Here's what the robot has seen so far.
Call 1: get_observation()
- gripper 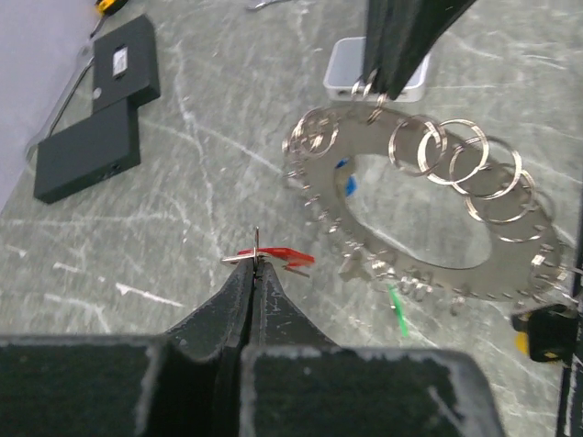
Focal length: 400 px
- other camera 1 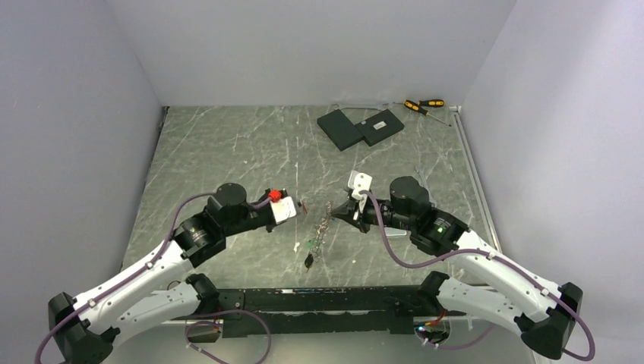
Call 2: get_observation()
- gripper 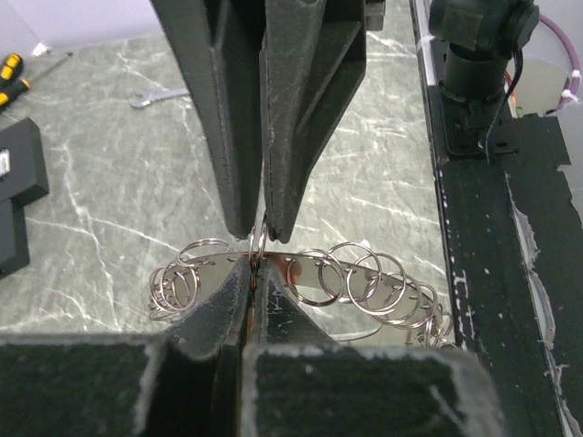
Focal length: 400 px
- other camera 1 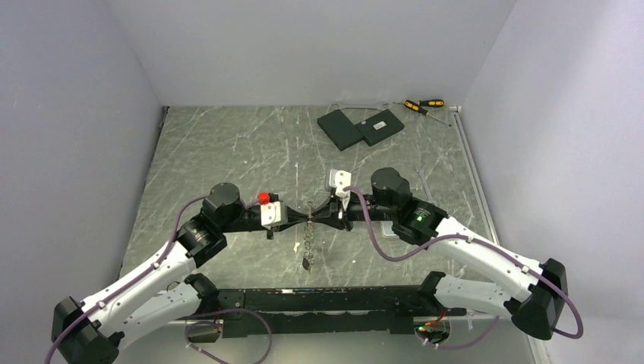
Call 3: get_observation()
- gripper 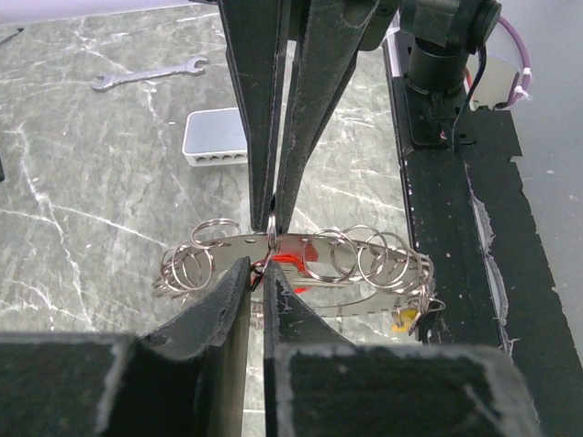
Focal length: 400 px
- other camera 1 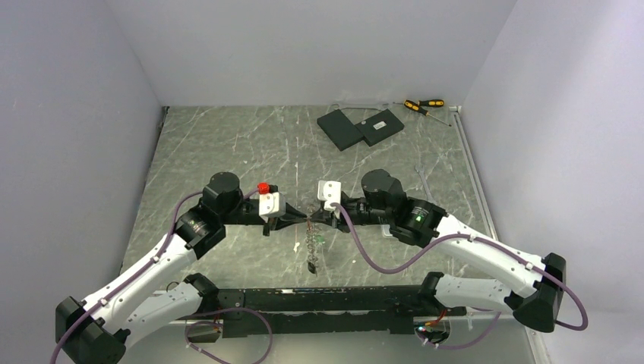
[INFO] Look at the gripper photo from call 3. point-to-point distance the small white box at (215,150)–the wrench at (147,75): 0.21m.
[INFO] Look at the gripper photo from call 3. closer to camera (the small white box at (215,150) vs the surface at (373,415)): The surface at (373,415).
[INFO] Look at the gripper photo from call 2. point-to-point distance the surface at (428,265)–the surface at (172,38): 0.32m.
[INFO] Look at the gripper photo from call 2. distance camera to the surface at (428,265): 0.38m.
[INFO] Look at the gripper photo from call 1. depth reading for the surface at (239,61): 0.53m.
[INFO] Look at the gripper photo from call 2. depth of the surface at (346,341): 0.36m.
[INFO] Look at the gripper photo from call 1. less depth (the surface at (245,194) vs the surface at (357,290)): The surface at (357,290).
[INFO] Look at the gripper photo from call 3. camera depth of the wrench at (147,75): 0.56m.
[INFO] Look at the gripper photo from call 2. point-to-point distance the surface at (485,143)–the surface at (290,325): 0.39m.
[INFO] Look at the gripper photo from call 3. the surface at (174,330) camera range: 0.08m.
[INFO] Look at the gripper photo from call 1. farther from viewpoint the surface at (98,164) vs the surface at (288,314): The surface at (98,164).
